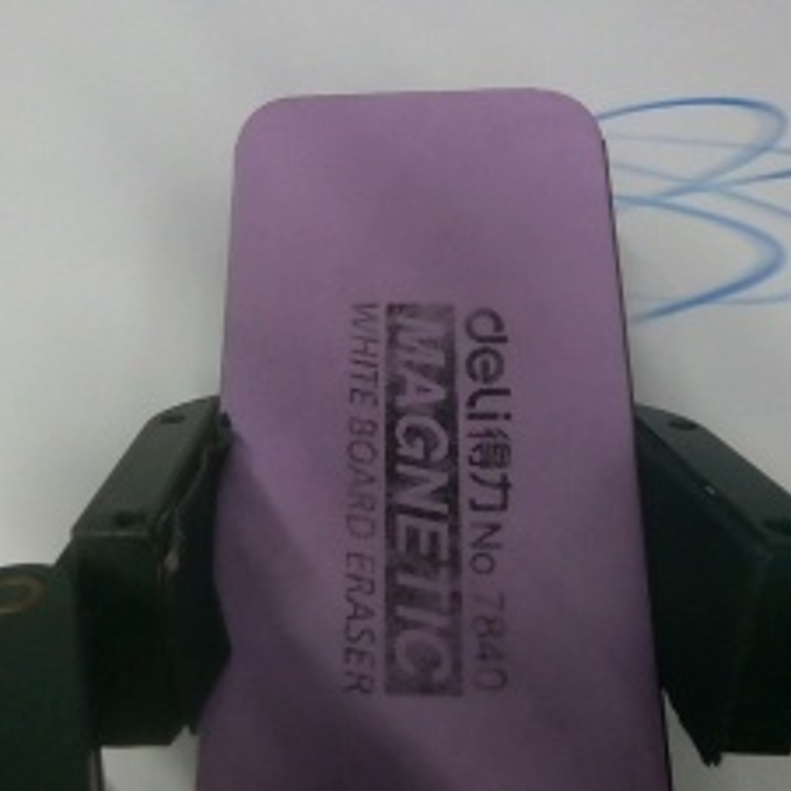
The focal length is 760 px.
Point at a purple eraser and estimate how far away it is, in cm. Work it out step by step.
Pixel: (439, 705)
Opposite edges: (229, 465), (631, 465)
Apparent size = 631 - 229 = 402 px
Physical size ≈ 4.3 cm
Distance from the camera = focal length * physical size / apparent size = 760 * 4.3 / 402 = 8.1 cm
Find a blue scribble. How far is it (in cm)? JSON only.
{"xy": [701, 194], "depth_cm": 13.6}
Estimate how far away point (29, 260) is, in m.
0.131
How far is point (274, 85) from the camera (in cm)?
14.1
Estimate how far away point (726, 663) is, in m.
0.068
